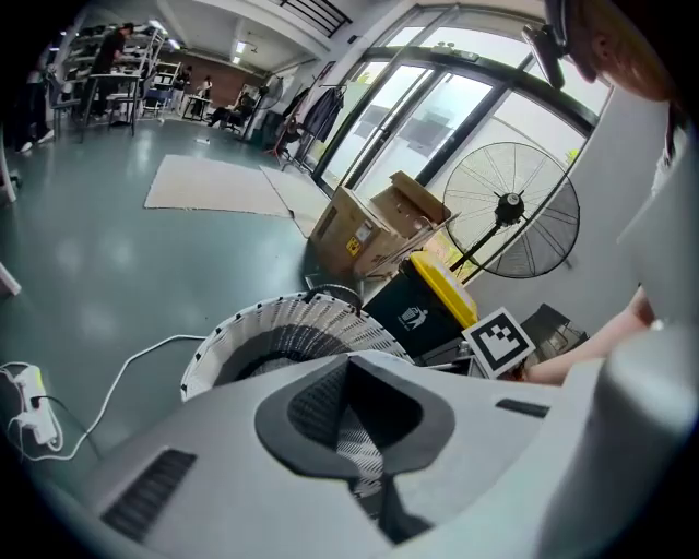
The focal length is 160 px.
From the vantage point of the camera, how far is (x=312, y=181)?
7.851ft

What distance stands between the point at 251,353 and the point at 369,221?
2.593ft

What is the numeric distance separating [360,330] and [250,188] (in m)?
1.56

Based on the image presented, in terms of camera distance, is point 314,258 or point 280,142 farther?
point 280,142

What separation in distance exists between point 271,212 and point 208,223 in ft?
1.70

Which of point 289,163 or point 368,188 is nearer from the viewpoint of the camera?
point 368,188

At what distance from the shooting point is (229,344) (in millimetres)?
244

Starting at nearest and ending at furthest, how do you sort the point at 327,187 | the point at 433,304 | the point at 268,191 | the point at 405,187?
1. the point at 433,304
2. the point at 405,187
3. the point at 268,191
4. the point at 327,187

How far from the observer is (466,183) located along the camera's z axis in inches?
30.62

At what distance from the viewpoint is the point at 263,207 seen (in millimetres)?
1173

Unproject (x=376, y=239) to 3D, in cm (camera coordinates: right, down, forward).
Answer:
(15.3, -19.2, 85.1)

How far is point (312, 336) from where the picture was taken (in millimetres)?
467

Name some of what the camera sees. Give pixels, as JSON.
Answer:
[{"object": "pedestal fan", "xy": [508, 206]}]

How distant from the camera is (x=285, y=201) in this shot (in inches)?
56.93

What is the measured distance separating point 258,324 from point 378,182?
6.626ft

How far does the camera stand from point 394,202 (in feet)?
3.80

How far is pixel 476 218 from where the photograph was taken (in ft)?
2.66

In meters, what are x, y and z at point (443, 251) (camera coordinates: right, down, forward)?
(0.934, -0.236, 1.455)
